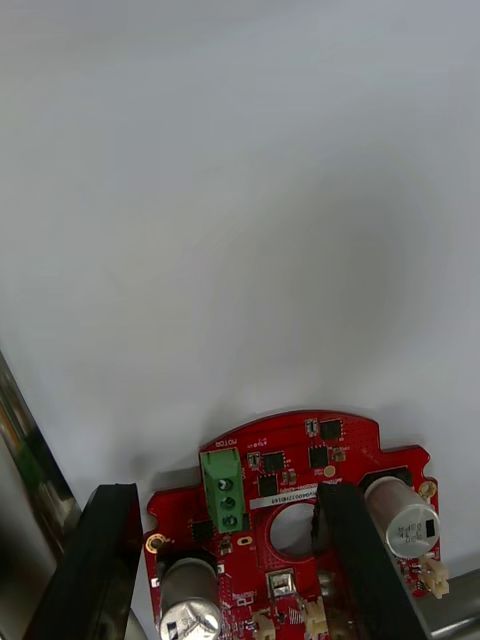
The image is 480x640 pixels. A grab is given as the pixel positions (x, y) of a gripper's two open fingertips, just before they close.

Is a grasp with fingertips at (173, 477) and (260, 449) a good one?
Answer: Yes

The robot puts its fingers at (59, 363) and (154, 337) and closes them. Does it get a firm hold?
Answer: No

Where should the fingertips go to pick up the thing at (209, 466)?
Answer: [[162, 484], [279, 477]]

